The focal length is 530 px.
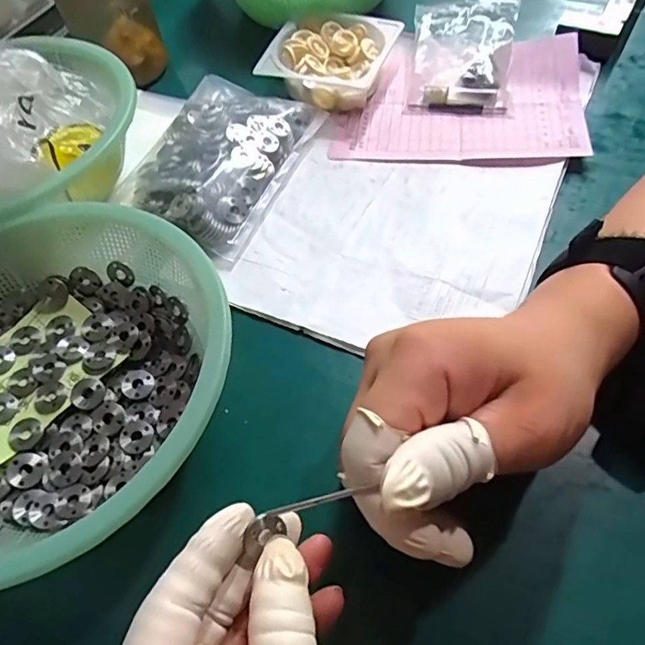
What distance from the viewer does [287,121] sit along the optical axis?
1.251ft

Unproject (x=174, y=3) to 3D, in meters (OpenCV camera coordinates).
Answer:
(-0.156, -0.338, 0.556)

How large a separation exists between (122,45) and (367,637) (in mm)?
455

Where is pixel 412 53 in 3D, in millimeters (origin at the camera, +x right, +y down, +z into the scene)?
(73, -218, 427)

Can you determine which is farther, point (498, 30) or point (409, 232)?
point (498, 30)

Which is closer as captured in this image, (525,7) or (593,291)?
(593,291)

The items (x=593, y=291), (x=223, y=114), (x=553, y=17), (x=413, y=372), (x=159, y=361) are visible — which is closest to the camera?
(x=413, y=372)

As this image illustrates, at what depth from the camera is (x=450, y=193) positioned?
13.81 inches

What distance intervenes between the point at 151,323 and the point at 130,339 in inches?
0.57

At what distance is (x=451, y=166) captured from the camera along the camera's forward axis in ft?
1.194

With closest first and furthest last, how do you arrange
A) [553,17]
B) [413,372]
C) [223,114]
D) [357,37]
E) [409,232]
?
[413,372], [409,232], [223,114], [357,37], [553,17]

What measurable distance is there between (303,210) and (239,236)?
4.8 cm

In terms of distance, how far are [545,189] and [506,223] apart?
4.0 centimetres

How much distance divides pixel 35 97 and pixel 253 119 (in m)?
0.140

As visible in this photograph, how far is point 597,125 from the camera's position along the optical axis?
376 millimetres

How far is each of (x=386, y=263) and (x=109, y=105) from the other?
0.226m

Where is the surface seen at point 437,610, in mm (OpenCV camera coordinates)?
(49, 123, 226)

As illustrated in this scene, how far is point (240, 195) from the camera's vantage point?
348 mm

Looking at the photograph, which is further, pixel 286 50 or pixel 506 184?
pixel 286 50

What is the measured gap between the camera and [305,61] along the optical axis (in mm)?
402

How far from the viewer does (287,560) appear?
0.601 ft

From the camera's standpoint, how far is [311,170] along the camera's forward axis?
0.378 metres

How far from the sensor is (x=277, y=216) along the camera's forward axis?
1.168 ft
